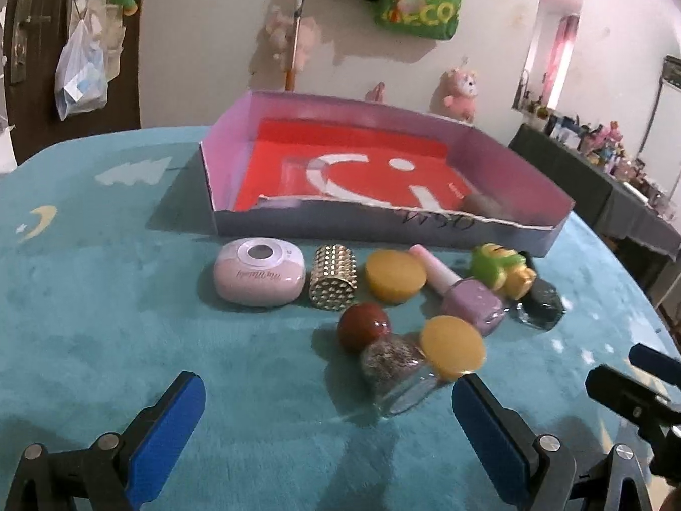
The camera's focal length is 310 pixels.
[request] Sweeping your eyes across the image from left to right, which do you reach first, the red cap at (364, 328) or the green-yellow toy at (500, 267)?
[reply] the red cap
[request] After a top-bottom mirror of this image, would the purple polish bottle at (473, 302) sit in the left or right half?
[reply] right
[request] To crop the purple polish bottle at (473, 302) out of this picture while leaving the red cap at (364, 328) in, which edge, left or right, should the crop come from?
[reply] right
[request] To centre the green-yellow toy at (500, 267) in the next shot, should the wrist yaw right or left?
[reply] right
